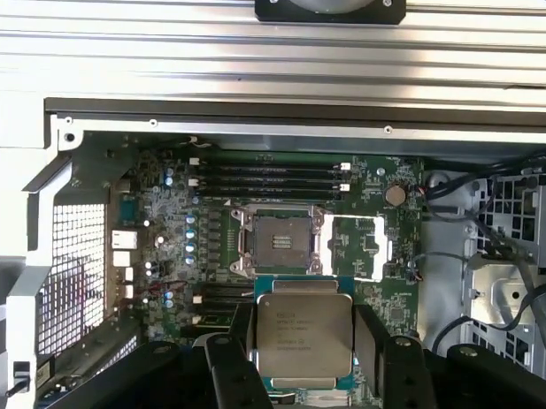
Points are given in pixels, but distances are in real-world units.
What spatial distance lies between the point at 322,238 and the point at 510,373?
25.2 cm

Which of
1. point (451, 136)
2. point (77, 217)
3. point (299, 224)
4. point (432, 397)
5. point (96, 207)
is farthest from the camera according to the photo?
point (299, 224)

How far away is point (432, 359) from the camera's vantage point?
0.11 meters

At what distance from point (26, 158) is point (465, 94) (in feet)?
0.85

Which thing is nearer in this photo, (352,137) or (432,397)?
(432,397)

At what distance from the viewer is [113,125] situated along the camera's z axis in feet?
0.68

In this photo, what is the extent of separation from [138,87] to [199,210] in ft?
0.55

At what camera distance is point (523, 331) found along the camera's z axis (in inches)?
11.27

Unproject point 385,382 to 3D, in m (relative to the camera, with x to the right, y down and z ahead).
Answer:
(0.029, 0.046, 0.088)

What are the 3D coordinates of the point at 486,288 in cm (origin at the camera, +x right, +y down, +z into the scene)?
(17.0, 6.7, 27.3)

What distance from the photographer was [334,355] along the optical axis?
15.4 centimetres

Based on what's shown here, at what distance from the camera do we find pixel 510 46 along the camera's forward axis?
0.37 metres

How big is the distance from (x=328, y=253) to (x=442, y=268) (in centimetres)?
13.1

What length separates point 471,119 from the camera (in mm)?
201

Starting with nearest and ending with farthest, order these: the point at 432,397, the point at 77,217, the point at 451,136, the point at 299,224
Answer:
the point at 432,397 < the point at 451,136 < the point at 77,217 < the point at 299,224

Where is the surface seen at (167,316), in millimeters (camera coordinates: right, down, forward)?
(-108, 115, 358)

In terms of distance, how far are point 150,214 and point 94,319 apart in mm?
109

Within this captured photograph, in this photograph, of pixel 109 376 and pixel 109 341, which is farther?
pixel 109 341

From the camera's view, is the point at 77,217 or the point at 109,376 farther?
the point at 77,217

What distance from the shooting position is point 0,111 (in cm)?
20.5

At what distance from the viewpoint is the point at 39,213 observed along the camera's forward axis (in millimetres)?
224

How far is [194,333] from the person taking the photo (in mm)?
351

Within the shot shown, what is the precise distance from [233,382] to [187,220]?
0.27 metres
